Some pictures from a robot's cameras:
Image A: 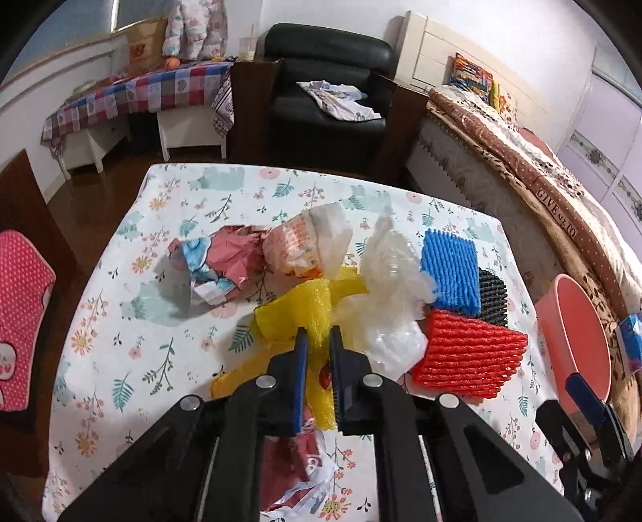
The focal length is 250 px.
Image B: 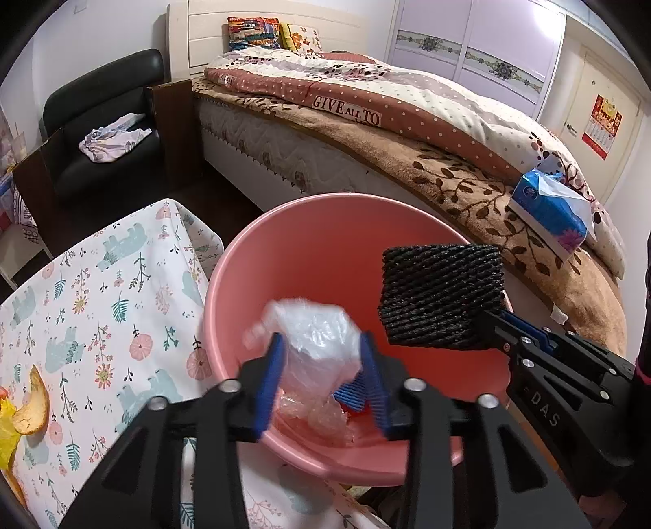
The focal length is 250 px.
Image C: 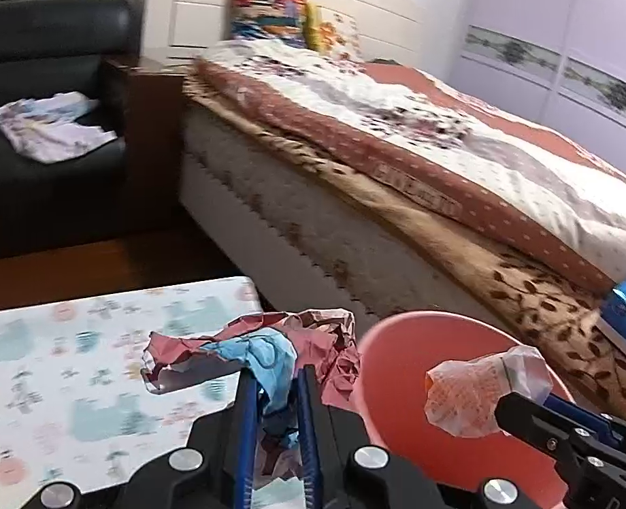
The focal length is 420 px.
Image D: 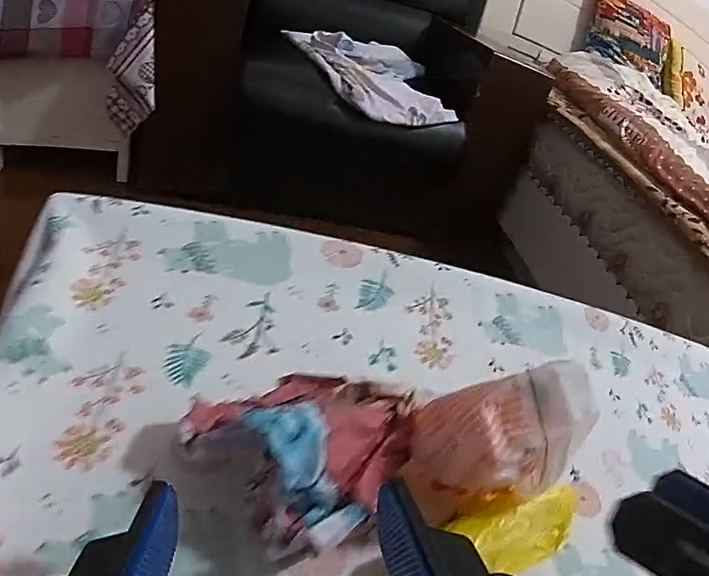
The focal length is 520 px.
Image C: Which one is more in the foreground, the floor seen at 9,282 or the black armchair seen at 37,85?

the floor

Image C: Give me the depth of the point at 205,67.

around 127.7 cm

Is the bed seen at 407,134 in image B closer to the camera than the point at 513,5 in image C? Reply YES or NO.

YES

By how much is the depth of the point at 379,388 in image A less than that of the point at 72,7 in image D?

81.0 cm

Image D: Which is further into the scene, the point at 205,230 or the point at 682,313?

the point at 682,313

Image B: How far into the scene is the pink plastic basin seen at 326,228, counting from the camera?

around 22.5 cm

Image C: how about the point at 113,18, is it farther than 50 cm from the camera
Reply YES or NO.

YES

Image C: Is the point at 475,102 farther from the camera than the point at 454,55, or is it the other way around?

the point at 454,55

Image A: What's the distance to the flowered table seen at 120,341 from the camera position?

around 13.9 cm

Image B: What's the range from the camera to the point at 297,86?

around 50.0 cm

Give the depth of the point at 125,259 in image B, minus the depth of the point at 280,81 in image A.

-82.7 cm

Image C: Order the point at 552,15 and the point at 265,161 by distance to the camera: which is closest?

the point at 265,161

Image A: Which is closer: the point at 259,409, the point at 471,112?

the point at 259,409

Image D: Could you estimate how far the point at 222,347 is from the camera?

around 22.5 cm

